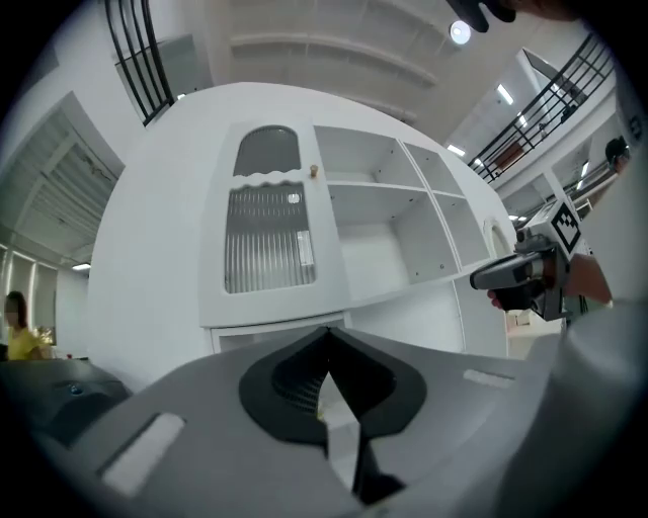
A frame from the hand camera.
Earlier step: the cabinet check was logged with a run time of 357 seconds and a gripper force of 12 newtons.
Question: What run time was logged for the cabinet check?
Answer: 357 seconds

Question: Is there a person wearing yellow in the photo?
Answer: Yes, at the left.

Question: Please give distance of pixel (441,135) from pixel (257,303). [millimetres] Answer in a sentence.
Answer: It comes to 5373 millimetres.

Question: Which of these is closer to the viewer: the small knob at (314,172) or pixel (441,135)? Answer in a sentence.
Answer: That would be the small knob at (314,172).

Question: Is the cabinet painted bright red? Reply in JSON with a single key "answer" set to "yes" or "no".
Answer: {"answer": "no"}

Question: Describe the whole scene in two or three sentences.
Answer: A white cabinet with open, empty-looking shelves and a ribbed glass-panelled door stands in a large indoor space with railings on an upper level. A dark gripper is in the foreground, holding something pale between its jaws, and another gripper device with a black-and-white square marker is on the right. A person in yellow is at the left edge.

